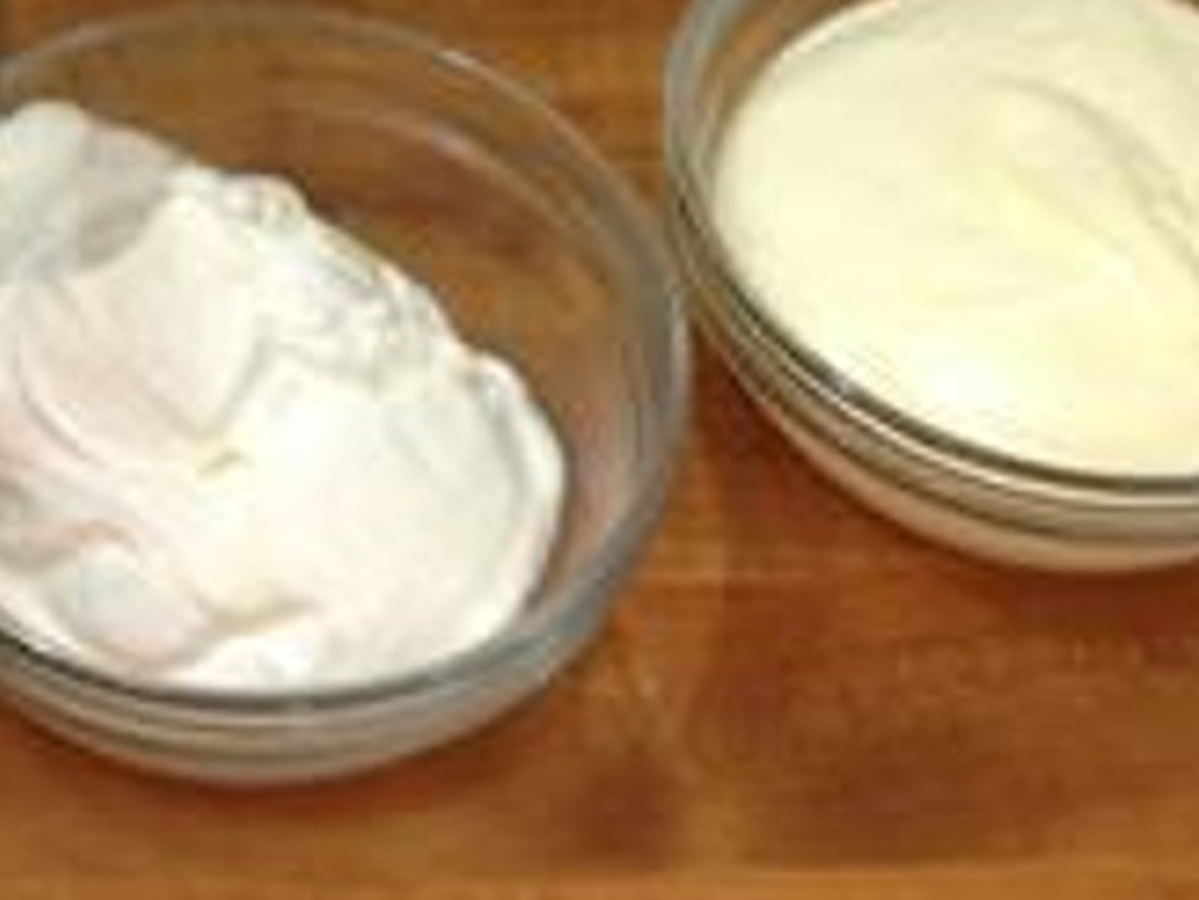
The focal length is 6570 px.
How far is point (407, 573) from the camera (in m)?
0.92
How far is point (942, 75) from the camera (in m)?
1.01
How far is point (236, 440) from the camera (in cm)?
92.6
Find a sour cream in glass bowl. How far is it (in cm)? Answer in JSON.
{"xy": [261, 392], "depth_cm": 93.0}
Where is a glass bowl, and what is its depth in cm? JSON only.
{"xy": [427, 219], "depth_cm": 100.6}
